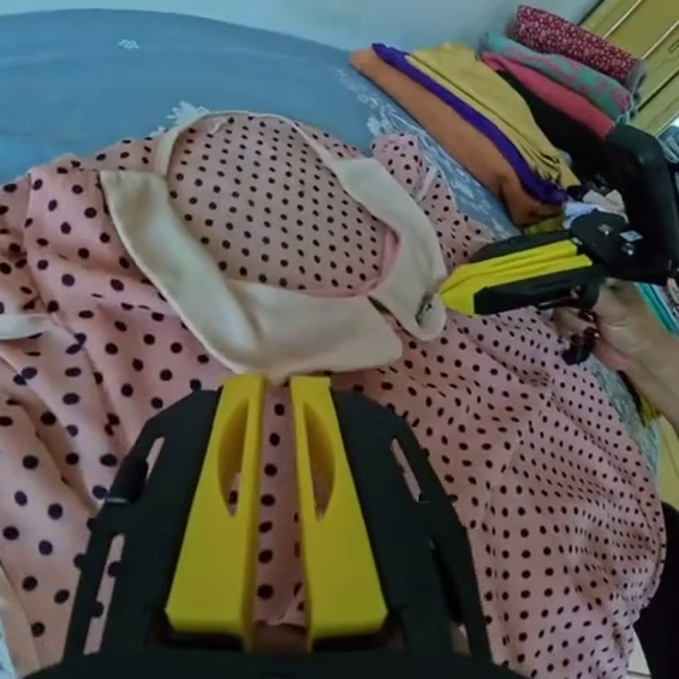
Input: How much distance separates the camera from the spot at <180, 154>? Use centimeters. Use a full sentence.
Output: The z-distance from the camera to the spot at <180, 154> is 38.3 cm.
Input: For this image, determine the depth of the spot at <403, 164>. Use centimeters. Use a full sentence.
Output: The spot at <403, 164> lies at roughly 62.1 cm from the camera.
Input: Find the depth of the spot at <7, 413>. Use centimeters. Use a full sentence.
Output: The spot at <7, 413> appears at a camera distance of 18.1 cm.
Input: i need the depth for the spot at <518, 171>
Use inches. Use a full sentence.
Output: The spot at <518, 171> has a depth from the camera of 32.8 in.
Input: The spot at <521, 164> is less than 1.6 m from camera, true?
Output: yes
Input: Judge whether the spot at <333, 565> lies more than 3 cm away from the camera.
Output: yes
